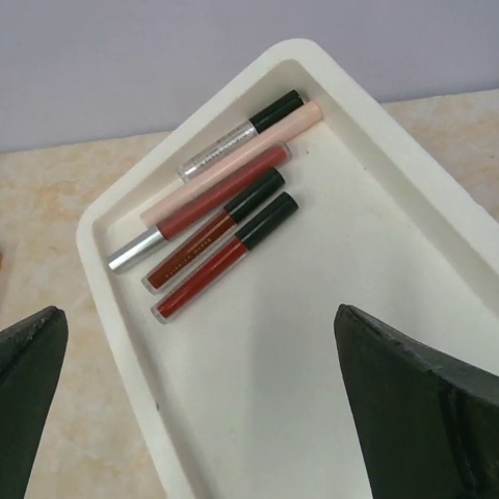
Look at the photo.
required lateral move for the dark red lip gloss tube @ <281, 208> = right
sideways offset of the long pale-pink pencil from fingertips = 0.06 meters right
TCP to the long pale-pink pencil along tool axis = 0.16 meters
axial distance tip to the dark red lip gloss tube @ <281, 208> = 0.10 meters
